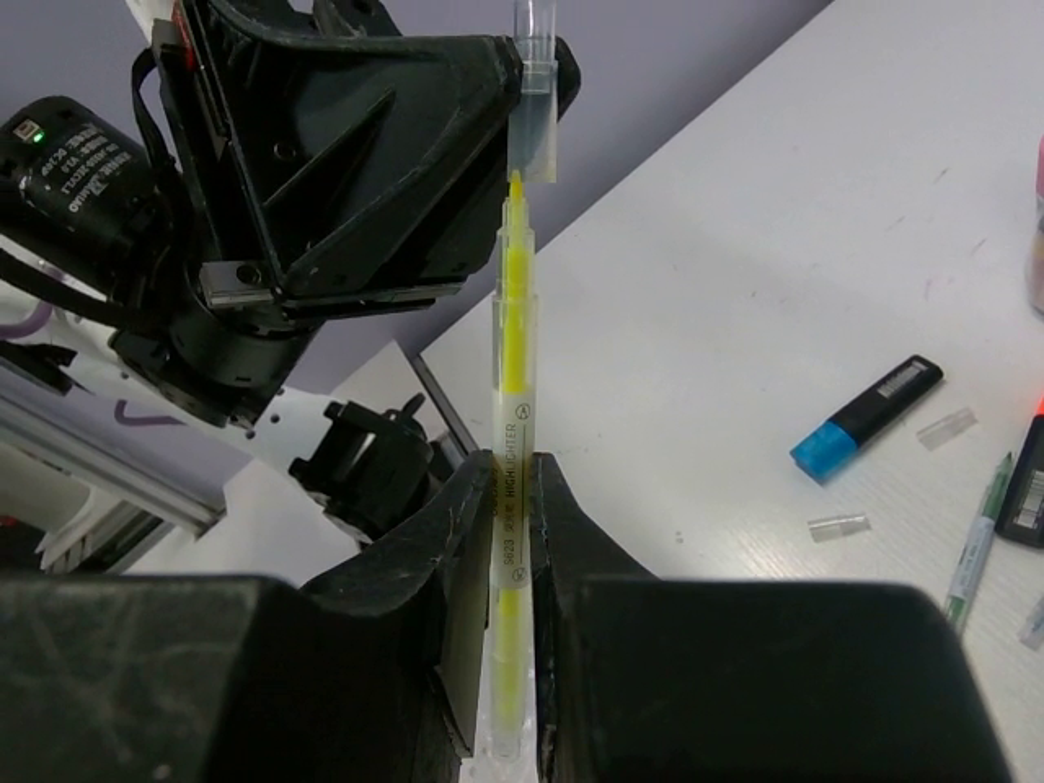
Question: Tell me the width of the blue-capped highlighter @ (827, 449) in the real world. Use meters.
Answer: Around 0.025 m, I'd say.

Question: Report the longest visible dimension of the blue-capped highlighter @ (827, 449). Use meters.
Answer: Estimated 0.106 m.

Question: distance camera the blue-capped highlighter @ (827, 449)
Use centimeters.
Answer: Depth: 40.2 cm.

